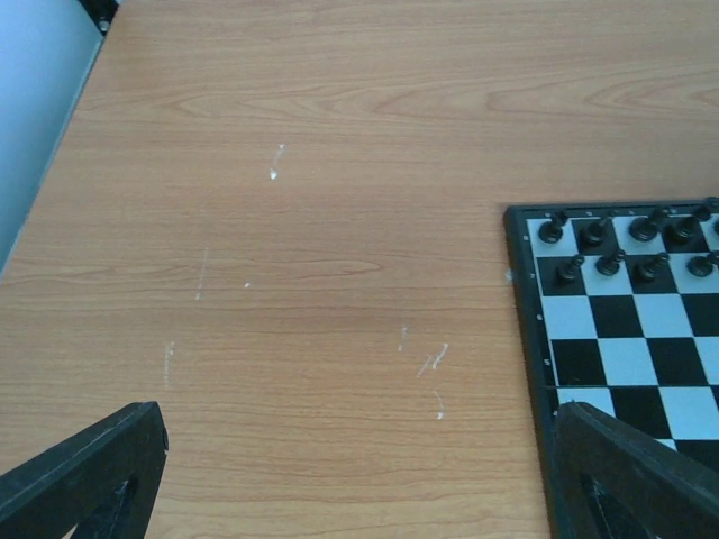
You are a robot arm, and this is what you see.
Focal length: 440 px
left or right the board at <622, 343>	right
the board at <622, 343> range from camera	0.295 m
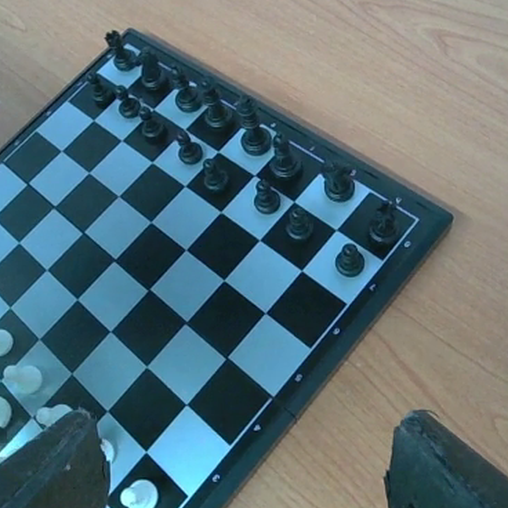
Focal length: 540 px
left or right the board at <173, 315>	left
the board at <173, 315> range from camera	0.308 m
